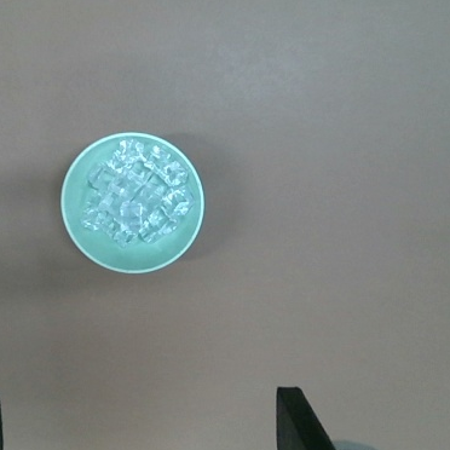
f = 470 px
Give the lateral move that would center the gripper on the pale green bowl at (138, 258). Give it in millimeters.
left by 18
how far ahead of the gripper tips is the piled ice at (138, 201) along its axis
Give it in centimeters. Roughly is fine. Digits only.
31
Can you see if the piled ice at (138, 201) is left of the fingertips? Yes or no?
Yes.
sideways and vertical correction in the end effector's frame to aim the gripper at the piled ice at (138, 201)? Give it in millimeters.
left by 17, up by 49
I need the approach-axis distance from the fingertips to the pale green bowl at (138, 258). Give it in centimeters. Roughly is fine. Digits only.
31
